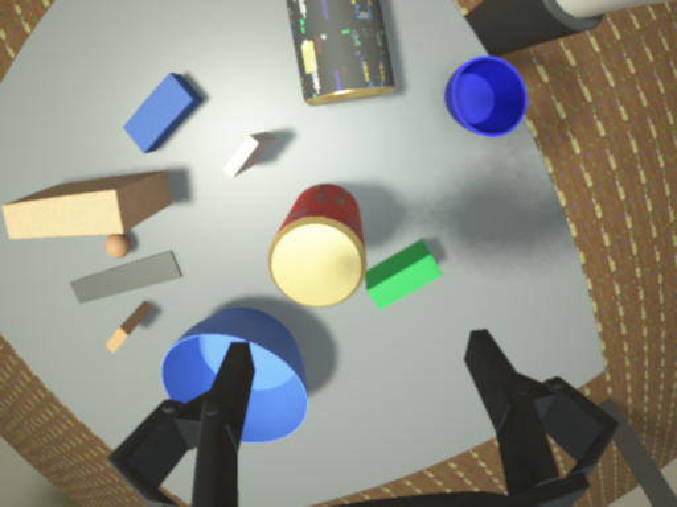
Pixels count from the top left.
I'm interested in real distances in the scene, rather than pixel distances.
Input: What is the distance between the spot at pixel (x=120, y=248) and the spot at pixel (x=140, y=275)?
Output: 4.7 cm
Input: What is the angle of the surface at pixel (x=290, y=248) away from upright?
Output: 90°
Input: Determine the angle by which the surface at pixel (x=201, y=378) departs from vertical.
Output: 17°
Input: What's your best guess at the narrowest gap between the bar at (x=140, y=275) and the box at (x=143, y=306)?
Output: 1.7 cm
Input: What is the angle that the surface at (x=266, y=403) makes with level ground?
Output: 73°
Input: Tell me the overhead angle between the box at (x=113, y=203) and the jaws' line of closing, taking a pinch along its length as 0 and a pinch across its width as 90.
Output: 1°
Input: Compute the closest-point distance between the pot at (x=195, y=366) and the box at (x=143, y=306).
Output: 5.3 cm
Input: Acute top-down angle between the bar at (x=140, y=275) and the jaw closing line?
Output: 13°
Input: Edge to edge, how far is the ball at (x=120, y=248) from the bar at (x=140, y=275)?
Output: 1.4 cm
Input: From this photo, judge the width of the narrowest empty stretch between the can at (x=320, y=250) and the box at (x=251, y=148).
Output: 5.2 cm
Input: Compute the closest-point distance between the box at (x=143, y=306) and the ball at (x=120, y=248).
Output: 6.3 cm
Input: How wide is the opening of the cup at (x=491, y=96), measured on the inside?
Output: 6.2 cm
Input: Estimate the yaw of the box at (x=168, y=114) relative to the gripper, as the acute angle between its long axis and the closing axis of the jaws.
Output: 37°
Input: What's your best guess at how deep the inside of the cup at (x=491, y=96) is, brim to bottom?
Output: 4.8 cm
